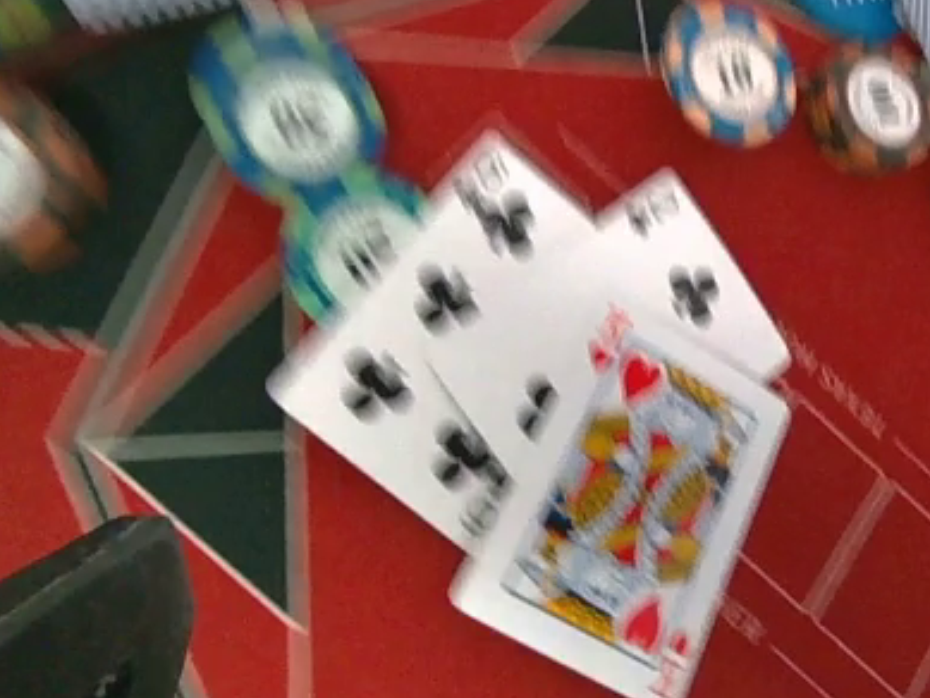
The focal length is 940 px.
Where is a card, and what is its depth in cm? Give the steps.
Location: (601, 567)
Endpoints: (561, 663), (683, 341)
Apparent span = √((683 − 561)² + (663 − 341)²) = 344 px
True span ≈ 8.4 cm
Distance from the camera = focal length × true span ÷ apparent span = 940 × 8.4 ÷ 344 = 23.0 cm
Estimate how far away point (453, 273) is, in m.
0.23
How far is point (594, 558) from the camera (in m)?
0.22
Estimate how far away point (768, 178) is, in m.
0.28
